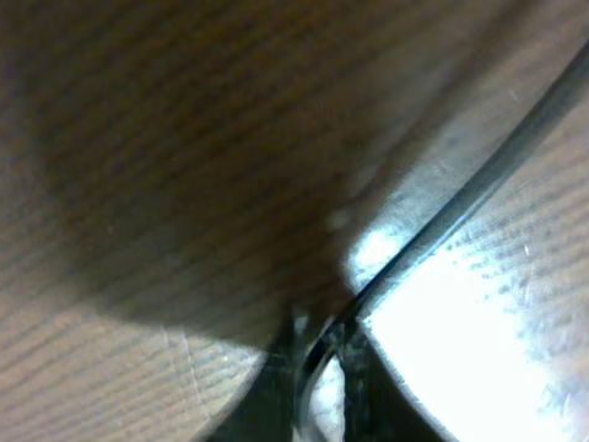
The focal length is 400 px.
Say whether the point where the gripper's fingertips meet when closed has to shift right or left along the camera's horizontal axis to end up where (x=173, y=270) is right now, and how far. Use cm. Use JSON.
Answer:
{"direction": "left", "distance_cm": 3.0}

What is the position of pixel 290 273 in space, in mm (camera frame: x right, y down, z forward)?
(-1, 11, 87)

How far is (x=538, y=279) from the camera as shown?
88 mm

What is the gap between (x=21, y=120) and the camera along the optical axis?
0.073 meters

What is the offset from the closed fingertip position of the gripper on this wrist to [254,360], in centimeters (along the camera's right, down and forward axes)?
(-1.4, 0.0, 0.4)

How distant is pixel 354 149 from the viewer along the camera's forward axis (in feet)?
0.247

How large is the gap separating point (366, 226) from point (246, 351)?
0.043 metres

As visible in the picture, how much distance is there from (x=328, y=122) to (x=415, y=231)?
30 millimetres

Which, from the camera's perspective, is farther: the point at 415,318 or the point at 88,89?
the point at 415,318

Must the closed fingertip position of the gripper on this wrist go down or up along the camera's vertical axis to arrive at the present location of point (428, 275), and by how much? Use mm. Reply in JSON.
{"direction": "up", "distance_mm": 22}

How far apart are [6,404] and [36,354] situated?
2.0cm

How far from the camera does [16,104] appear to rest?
2.83 inches

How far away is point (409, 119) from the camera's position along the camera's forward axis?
7.3 cm

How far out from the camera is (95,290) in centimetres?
8.9

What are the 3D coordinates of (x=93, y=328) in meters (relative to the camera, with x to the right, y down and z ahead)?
(-0.046, 0.025, 0.094)

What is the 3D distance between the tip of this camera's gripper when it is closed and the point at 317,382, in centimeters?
1.0

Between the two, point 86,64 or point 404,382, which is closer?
point 86,64

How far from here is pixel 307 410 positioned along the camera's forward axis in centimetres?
10.6

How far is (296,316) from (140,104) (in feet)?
0.180

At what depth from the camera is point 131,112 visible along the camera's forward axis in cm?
7.2

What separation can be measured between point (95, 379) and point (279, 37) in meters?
0.091

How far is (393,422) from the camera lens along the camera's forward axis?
0.056 m

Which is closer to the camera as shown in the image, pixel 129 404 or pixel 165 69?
pixel 165 69

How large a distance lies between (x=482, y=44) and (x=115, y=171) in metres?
0.071

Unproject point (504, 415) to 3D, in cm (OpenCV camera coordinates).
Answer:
(5.9, 5.4, 10.7)
